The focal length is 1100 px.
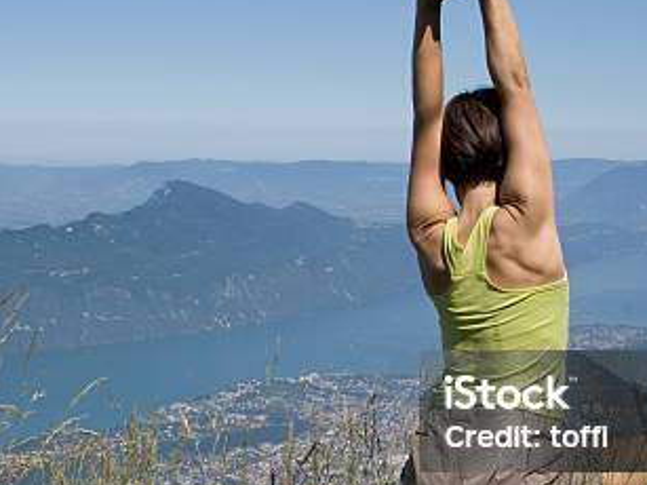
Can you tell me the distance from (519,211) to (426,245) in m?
0.36

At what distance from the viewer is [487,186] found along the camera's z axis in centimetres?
349

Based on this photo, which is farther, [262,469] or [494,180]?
[262,469]

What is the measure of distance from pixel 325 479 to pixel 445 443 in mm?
407

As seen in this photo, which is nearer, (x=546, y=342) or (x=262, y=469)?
(x=546, y=342)

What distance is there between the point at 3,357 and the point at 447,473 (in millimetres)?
1672

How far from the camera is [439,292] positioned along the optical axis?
3569 mm

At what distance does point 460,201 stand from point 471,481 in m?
0.89

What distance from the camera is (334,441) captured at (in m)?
3.50

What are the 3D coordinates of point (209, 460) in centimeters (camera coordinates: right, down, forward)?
(-42, 81, 405)

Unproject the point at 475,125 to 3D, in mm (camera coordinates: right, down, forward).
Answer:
(479, -369, 3491)

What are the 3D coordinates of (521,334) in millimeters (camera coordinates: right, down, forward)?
(615, 285, 3418)

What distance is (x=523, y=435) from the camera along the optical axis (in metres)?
3.49

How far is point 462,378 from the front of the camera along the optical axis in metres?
3.54

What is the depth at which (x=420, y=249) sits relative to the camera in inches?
142

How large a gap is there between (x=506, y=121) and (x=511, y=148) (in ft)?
0.30

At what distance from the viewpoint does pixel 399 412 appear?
12.5ft

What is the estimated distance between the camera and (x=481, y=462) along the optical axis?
350cm

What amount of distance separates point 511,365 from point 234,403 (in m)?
2.85

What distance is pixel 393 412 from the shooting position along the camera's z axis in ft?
12.5
